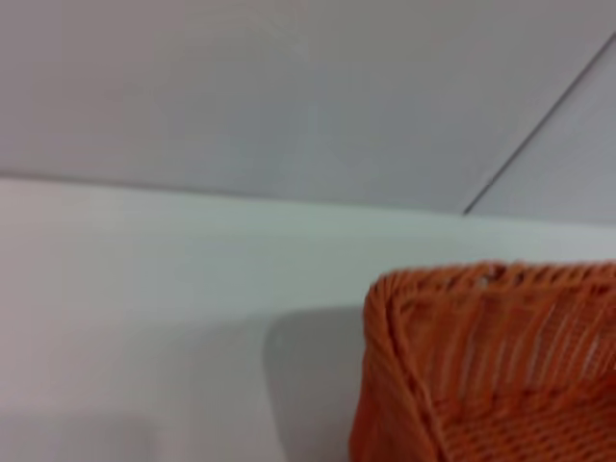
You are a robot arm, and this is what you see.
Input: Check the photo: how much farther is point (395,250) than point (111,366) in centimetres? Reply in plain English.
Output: About 12.9 cm further away.
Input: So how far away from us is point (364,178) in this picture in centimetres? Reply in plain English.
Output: 39.9 cm.
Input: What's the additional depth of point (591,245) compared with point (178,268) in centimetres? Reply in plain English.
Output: Roughly 18.1 cm.
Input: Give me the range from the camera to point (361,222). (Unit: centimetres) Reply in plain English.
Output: Looks like 41.6 cm.
